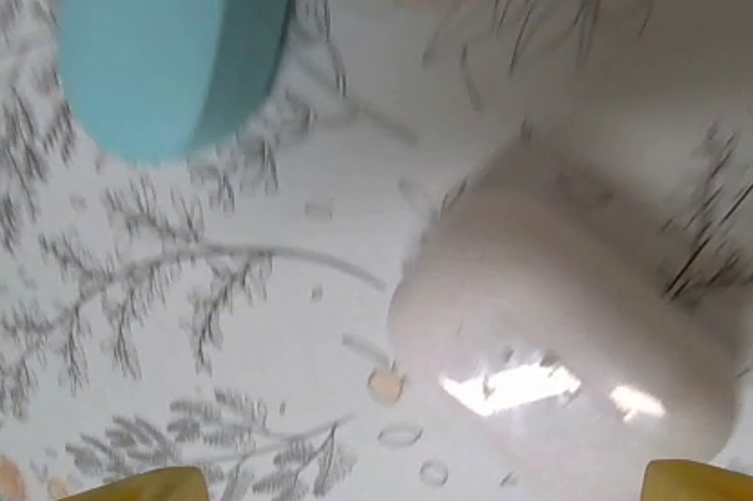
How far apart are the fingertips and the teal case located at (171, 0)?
94 millimetres.
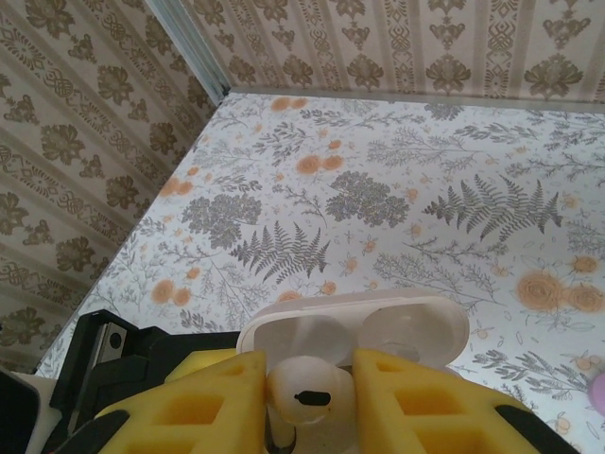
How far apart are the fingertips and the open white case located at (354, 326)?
15 millimetres.
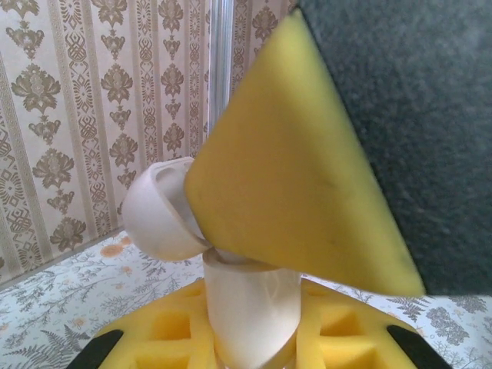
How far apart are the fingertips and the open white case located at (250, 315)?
35 millimetres.
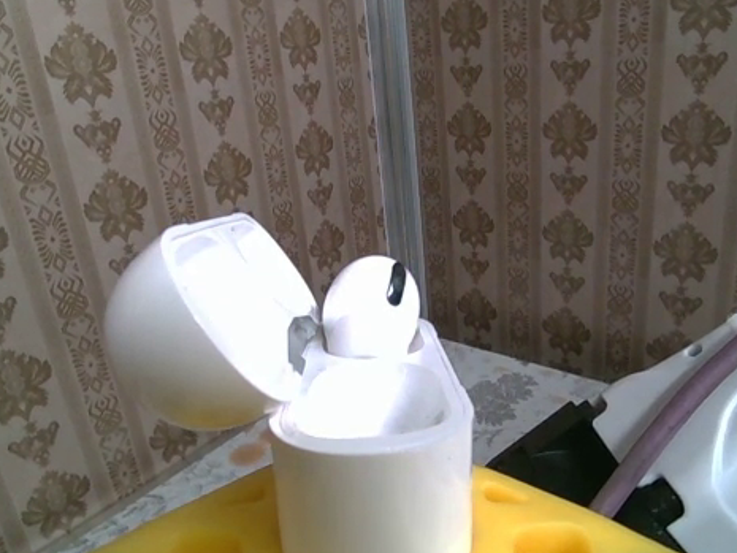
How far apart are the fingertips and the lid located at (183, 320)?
53 millimetres.
